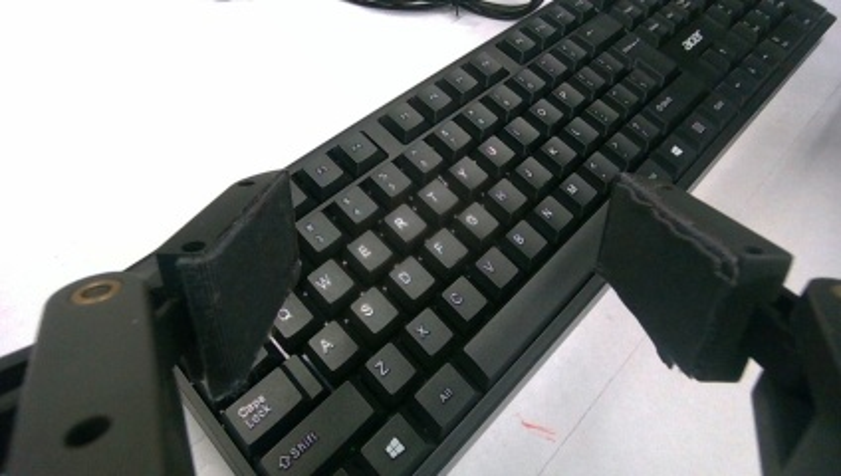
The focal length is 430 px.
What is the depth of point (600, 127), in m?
0.211
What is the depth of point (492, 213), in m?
0.186
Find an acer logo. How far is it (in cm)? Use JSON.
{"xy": [697, 36], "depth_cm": 25.7}
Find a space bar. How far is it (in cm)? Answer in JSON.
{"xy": [494, 348], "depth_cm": 15.7}
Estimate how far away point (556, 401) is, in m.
0.166
